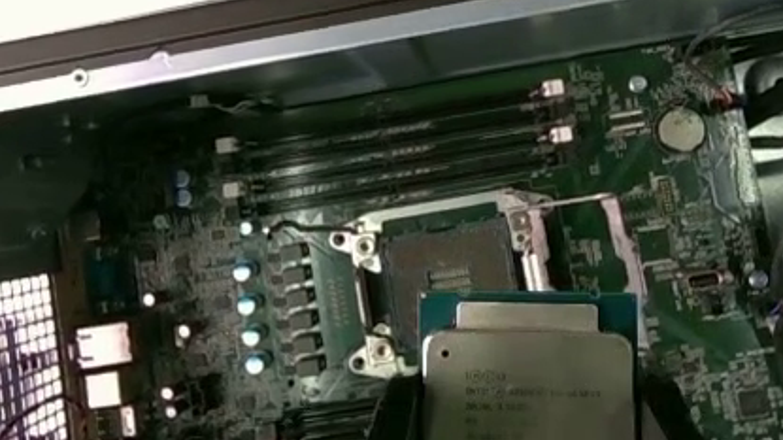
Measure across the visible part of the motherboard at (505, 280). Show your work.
Real size ≈ 29.4 cm
Endpoints: (92, 325), (763, 253)
Size in pixels = √((763 - 92)² + (325 - 253)²) = 675 px
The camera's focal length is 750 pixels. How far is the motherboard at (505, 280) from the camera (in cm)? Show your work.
Depth = focal length · real size / size in pixels = 750 · 29.4 / 675 = 32.7 cm
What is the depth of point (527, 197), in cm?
33.3
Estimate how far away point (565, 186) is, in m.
0.337
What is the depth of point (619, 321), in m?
0.153
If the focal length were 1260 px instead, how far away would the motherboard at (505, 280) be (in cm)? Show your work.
Depth = focal length · real size / size in pixels = 1260 · 29.4 / 675 = 54.9 cm
